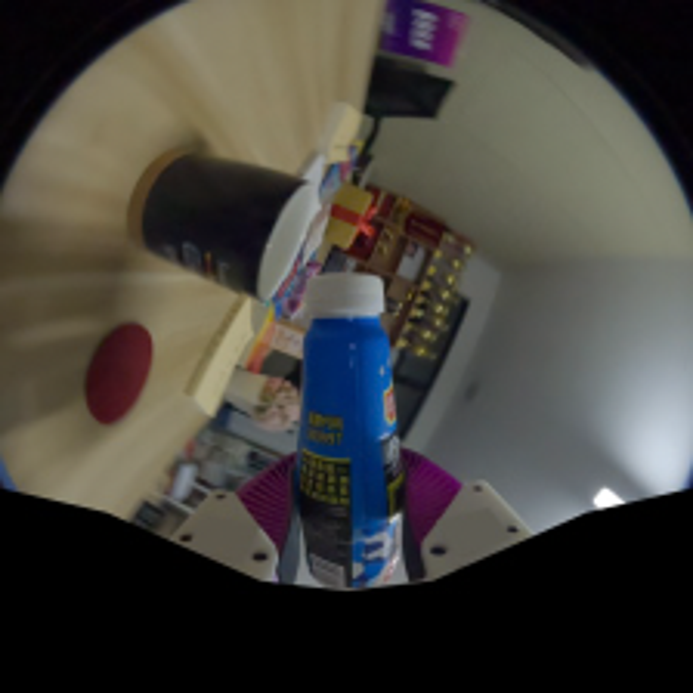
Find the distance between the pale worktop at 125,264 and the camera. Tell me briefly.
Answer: Around 5.1 inches.
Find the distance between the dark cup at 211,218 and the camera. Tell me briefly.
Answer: Around 5.0 inches.
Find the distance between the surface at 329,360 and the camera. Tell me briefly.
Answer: Around 4.0 inches.
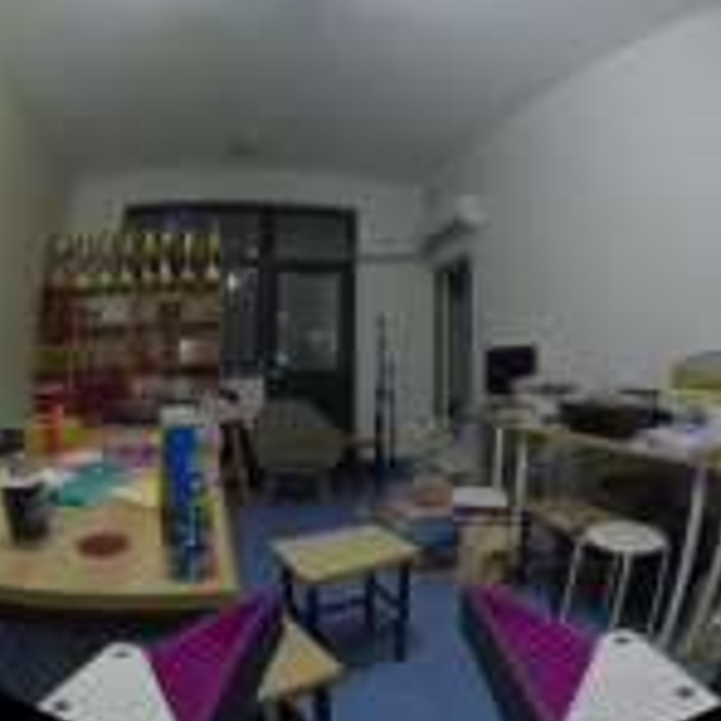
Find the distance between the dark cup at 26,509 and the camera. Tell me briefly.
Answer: Around 18.0 inches.
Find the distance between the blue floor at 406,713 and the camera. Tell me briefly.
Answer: Around 36.8 inches.
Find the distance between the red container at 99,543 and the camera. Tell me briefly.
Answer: Around 20.3 inches.
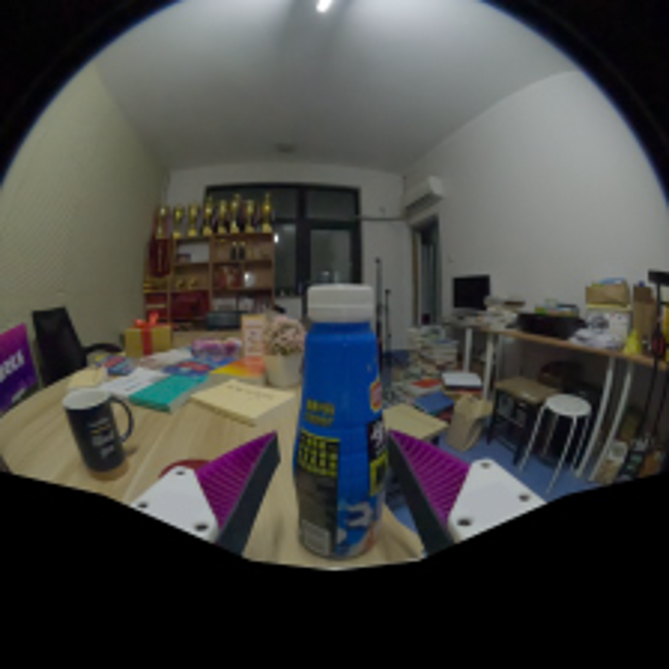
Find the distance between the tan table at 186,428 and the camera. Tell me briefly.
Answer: Around 14.2 inches.
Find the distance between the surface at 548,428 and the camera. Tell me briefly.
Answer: Around 46.5 inches.
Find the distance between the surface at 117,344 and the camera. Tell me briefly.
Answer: Around 82.7 inches.
